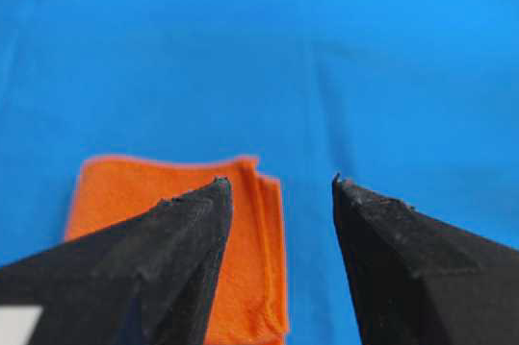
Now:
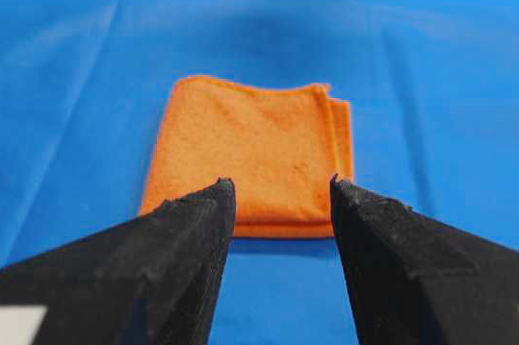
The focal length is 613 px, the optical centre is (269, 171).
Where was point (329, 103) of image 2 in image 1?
[258, 179]
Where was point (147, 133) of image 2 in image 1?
[54, 223]
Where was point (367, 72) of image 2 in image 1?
[301, 124]
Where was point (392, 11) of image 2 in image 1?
[328, 37]
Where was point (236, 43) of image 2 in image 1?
[154, 91]
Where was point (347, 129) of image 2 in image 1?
[279, 212]
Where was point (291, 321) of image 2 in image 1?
out of view
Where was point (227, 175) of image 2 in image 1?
hidden
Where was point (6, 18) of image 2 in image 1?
out of view
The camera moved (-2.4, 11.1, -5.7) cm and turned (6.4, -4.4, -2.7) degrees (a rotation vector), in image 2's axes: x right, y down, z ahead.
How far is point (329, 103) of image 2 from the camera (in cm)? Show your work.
Same point in image 1: (258, 179)
Lens distortion: small
With the camera's turn undone = (258, 179) rotated by (-6.4, 4.4, 2.7) degrees = (303, 249)
Shift in y = 249 - 103 = 146 px
Pixels from centre = 249 - 171 = 78 px
Depth = (focal length * move down - pixels from centre * move ahead) / shift = (613 * 11.1 - 78 * (-5.7)) / 146 = (6804.3 - (-444.6)) / 146 = 7248.9 / 146 = 49.6 cm
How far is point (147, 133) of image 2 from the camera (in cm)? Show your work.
Same point in image 1: (54, 223)
Lens distortion: small
With the camera's turn undone = (54, 223) rotated by (-6.4, 4.4, 2.7) degrees = (99, 282)
Shift in y = 282 - 133 = 149 px
Pixels from centre = 282 - 171 = 111 px
Depth = (focal length * move down - pixels from centre * move ahead) / shift = (613 * 11.1 - 111 * (-5.7)) / 149 = (6804.3 - (-632.7)) / 149 = 7437 / 149 = 49.9 cm
